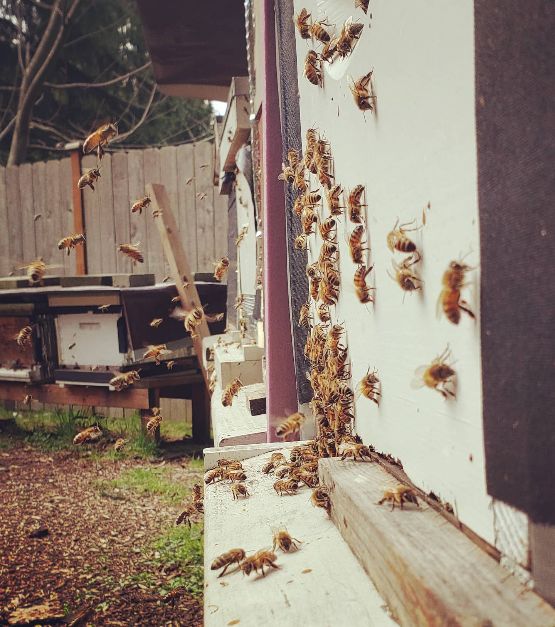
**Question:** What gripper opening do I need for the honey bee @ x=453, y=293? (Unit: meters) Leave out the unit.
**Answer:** 0.004

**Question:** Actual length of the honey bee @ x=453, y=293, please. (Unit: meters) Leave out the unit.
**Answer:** 0.013

